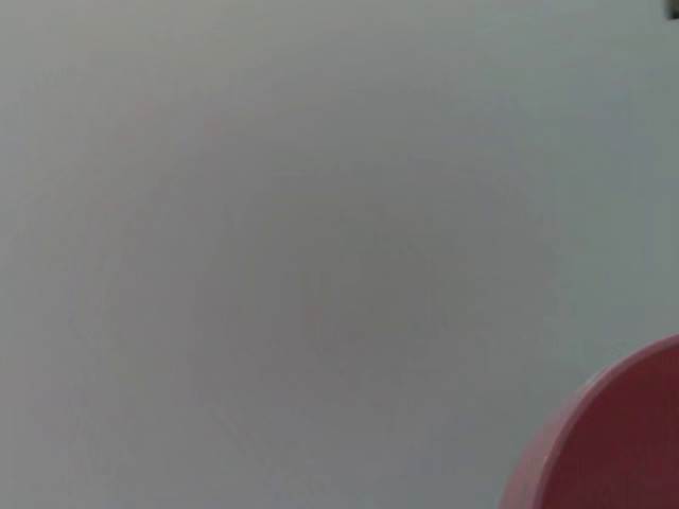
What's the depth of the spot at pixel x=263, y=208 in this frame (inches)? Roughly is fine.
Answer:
Estimated at 18 inches.
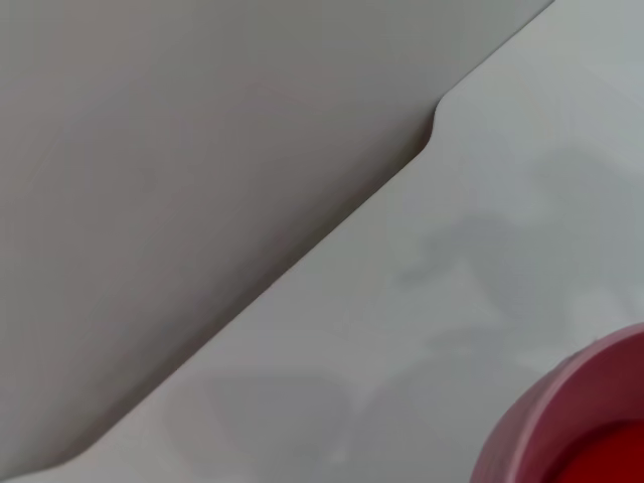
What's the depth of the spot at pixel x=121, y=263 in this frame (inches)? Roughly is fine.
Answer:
Estimated at 13 inches.
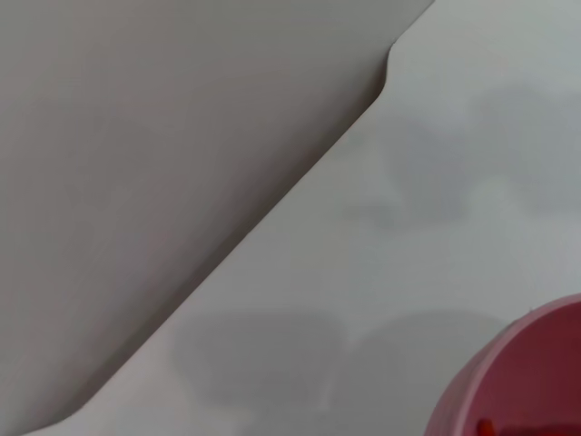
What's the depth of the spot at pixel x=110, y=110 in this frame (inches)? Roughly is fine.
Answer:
Estimated at 11 inches.
